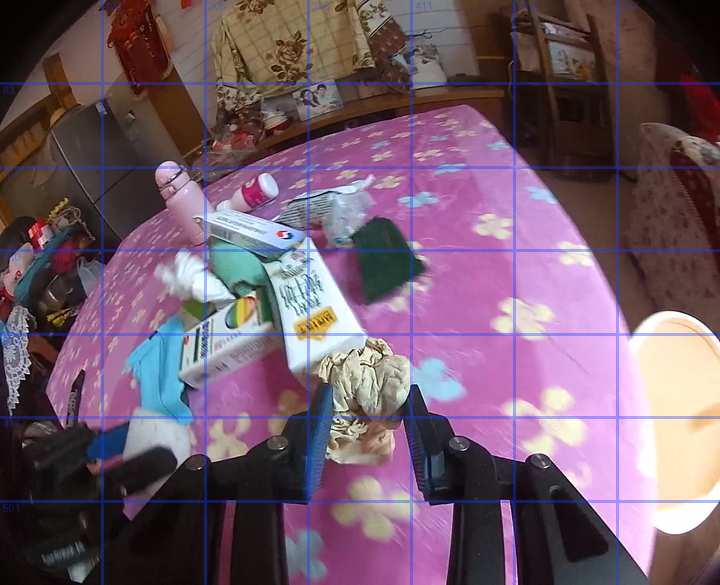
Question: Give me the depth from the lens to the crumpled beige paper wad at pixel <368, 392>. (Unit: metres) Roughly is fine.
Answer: 0.11 m

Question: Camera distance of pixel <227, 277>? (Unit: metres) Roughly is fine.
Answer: 0.24 m

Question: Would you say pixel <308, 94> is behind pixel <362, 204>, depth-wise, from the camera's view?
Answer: Yes

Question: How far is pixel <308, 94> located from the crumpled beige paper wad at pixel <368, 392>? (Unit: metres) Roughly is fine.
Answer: 1.66 m

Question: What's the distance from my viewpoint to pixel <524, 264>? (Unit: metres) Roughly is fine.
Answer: 0.19 m

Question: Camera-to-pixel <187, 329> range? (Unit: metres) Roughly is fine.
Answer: 0.25 m

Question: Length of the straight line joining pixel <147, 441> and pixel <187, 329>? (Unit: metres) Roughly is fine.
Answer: 0.17 m

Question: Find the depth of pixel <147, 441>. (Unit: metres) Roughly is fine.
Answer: 0.10 m

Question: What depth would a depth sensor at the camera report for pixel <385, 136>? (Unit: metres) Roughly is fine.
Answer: 0.49 m

